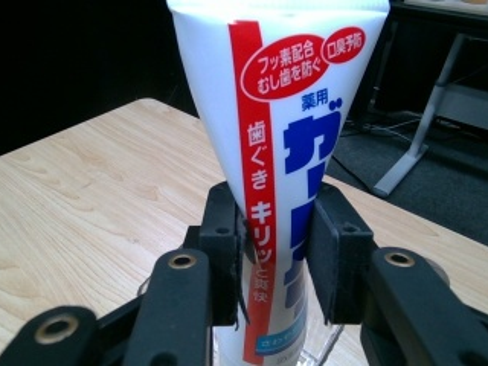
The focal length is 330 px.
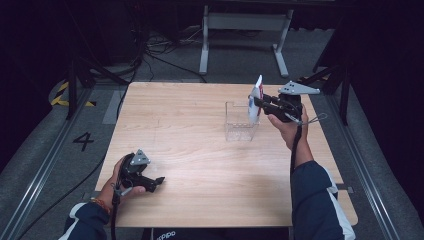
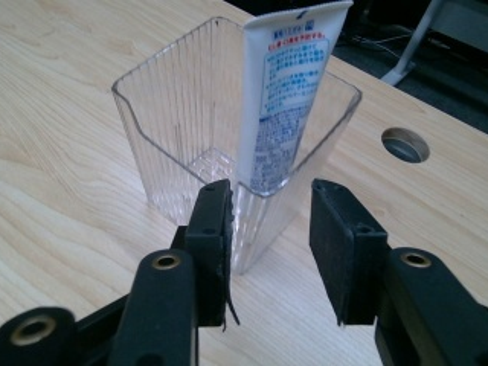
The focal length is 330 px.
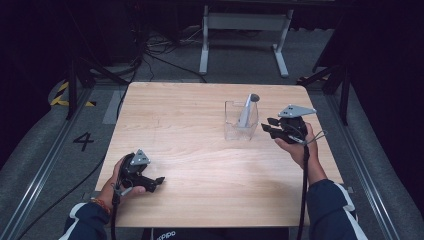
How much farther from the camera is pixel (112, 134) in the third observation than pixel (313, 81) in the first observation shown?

0.229 m

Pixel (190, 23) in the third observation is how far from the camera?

0.424 m

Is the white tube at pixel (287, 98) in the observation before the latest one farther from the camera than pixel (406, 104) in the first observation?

No

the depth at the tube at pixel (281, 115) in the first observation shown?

0.069 m

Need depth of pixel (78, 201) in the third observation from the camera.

0.252 m

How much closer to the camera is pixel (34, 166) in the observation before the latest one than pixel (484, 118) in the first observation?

1.050 m

